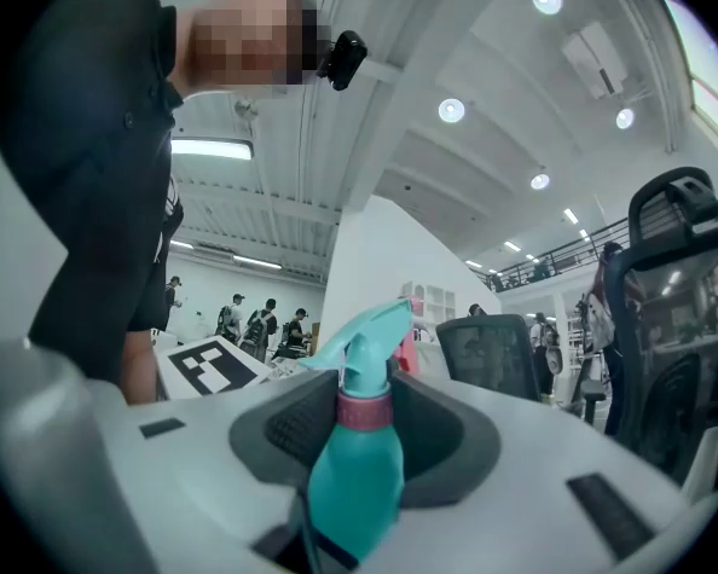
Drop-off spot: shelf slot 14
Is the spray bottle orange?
No, it's teal.
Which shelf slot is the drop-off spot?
Slot 14
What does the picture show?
A gripper holds a bottle in a large, bright indoor room with people and office chairs in the background.
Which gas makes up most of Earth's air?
Nitrogen
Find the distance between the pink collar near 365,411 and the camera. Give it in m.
0.09 metres
